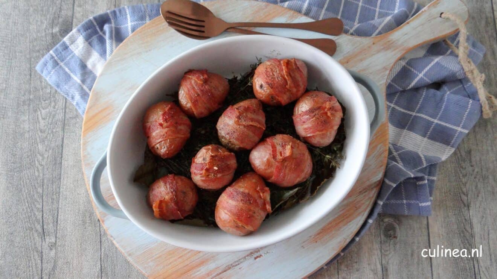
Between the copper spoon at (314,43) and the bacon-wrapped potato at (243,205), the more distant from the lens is the copper spoon.
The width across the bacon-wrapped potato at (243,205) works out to 0.050 m.
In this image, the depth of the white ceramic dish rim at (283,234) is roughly 0.559 m.
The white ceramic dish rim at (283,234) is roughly 0.213 m across.
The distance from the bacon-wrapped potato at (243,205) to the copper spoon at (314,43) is 0.214 m.
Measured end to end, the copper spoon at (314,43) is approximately 0.192 m.
